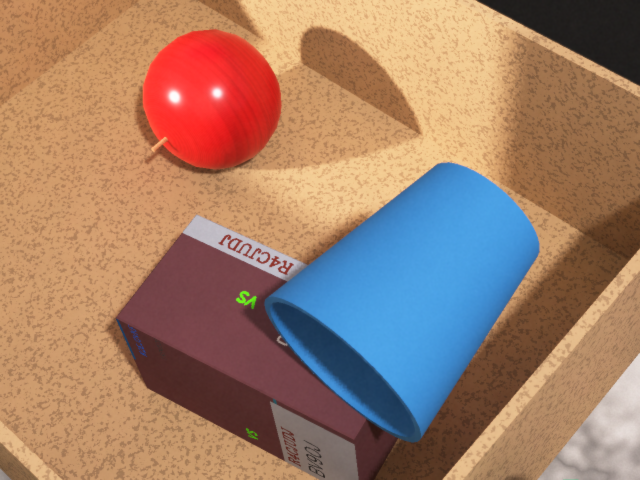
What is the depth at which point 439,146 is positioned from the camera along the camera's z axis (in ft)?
2.049

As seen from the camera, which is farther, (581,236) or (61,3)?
(61,3)

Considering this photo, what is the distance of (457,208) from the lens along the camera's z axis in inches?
16.29

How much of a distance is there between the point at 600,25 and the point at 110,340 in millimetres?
613

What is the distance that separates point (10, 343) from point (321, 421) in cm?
20.3

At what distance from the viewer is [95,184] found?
62.7 centimetres

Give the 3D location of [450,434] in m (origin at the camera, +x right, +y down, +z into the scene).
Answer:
(0.063, 0.094, 0.521)

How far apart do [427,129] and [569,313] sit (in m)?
0.139

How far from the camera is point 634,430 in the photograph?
51.9cm

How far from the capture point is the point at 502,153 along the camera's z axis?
1.920 feet

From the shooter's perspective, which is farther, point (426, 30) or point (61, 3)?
point (61, 3)

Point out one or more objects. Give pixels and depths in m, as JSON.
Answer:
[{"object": "box", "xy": [240, 356], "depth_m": 0.473}]

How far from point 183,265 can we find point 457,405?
0.151 m

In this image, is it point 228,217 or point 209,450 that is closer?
point 209,450

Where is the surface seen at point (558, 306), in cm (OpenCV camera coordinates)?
(12.4, 3.5, 55.8)

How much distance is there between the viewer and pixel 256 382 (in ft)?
1.526

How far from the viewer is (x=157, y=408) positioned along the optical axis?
1.776ft

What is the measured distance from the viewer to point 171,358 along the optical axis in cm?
49.2
